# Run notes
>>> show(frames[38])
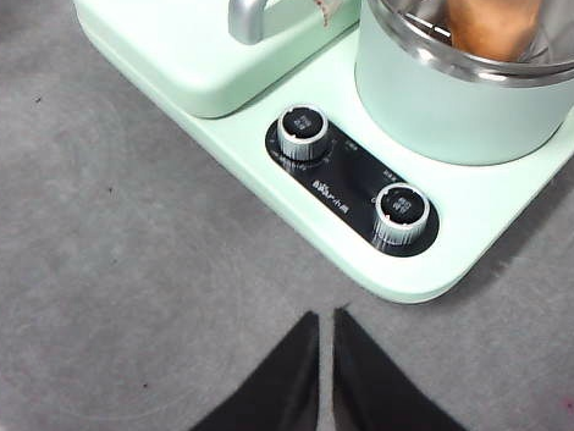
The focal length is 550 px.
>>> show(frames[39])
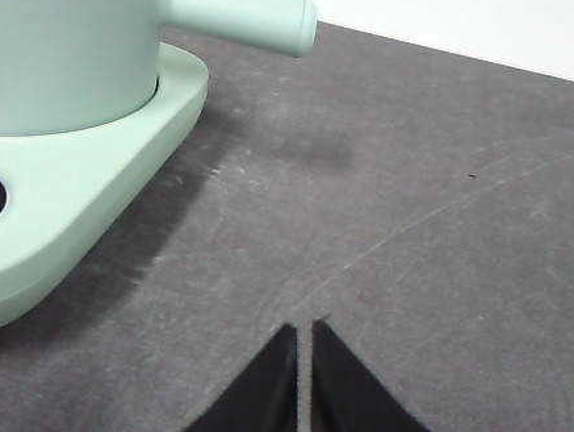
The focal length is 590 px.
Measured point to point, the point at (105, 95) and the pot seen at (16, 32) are 0.053 m apart.
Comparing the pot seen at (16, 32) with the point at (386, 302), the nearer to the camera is the pot seen at (16, 32).
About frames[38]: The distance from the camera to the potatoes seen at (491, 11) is 0.322 m.
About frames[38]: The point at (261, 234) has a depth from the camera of 0.403 m.
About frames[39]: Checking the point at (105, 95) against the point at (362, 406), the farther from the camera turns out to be the point at (105, 95).
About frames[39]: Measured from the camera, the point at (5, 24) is 0.252 m away.
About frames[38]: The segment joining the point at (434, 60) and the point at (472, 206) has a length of 0.103 m.
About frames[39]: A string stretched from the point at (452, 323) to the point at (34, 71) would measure 0.240 m.
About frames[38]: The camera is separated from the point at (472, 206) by 0.347 m.
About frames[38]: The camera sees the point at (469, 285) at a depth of 0.382 m.
